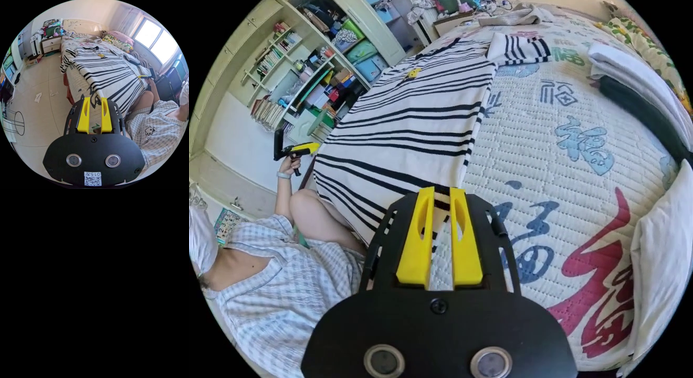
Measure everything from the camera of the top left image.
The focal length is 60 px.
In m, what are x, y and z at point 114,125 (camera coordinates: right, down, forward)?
(0.024, 0.038, 0.065)

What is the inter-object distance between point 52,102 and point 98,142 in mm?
783

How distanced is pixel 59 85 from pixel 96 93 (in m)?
0.737

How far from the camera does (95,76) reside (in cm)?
26.6

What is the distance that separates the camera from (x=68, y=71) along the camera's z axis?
299mm

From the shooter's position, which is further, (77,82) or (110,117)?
(77,82)

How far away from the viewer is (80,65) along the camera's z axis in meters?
0.269

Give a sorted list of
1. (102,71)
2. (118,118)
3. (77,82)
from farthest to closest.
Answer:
(102,71) > (77,82) > (118,118)

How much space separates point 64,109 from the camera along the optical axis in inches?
23.40

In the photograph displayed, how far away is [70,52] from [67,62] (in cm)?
16.0

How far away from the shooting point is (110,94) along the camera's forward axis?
230 mm

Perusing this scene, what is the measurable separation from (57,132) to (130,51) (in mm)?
2417

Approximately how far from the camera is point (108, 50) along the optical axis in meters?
0.595

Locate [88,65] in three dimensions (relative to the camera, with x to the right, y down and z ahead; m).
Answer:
(-0.046, -0.190, 0.307)

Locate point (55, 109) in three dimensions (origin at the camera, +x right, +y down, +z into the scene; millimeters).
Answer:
(-499, 171, 559)

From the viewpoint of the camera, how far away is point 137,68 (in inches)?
26.38

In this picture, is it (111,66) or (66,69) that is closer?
(66,69)

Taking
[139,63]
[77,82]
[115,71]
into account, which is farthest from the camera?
[139,63]

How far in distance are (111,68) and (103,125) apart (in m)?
0.409

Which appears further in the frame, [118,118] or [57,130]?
[57,130]

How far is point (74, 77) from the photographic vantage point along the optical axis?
0.263 metres

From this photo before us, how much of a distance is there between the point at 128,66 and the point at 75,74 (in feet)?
1.940

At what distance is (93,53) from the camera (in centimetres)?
41.4
